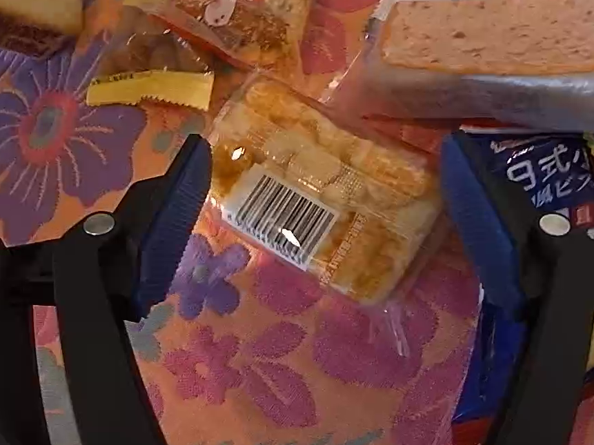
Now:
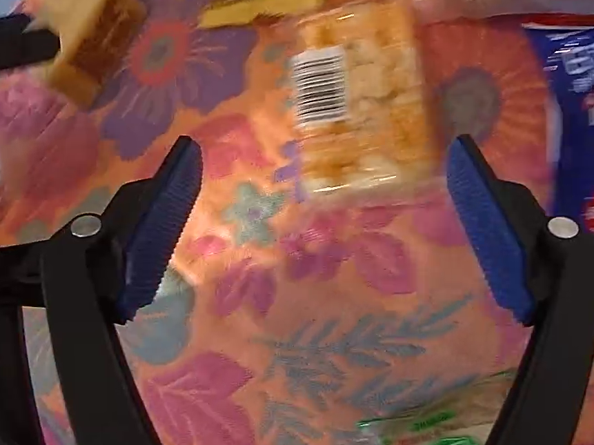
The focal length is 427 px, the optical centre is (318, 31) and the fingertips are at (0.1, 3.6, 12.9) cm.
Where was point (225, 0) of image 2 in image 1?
[111, 75]
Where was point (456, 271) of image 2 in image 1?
[358, 408]
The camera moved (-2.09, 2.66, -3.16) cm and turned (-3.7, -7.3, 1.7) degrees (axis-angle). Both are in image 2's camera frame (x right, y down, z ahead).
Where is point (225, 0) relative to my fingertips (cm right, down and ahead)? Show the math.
In image 1: (111, 75)
Lens distortion: too large to triangulate
Estimated depth ≈ 22.0 cm
Right of the camera = (x - centre x) · depth / focal length = (225 - 318) · 22.0 / 427 = -4.8 cm
Down from the camera = (y - centre y) · depth / focal length = (0 - 31) · 22.0 / 427 = -1.6 cm
From the fingertips = (right, down, depth) - fingertips = (-4.8, -1.6, 22.0) - (0.1, 3.6, 12.9) = (-4.9, -5.2, 9.1) cm
Would the fingertips close on that exact spot? no
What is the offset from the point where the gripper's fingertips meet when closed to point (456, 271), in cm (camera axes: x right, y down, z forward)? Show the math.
In image 1: (358, 408)
Lens distortion: too large to triangulate
Estimated depth ≈ 13.4 cm
Right of the camera ≈ 5.1 cm
Down from the camera ≈ 8.9 cm
From the fingertips = (right, down, depth) - fingertips = (5.1, 8.9, 13.4) - (0.1, 3.6, 12.9) = (5.0, 5.3, 0.5) cm
Would the fingertips close on that exact spot? no
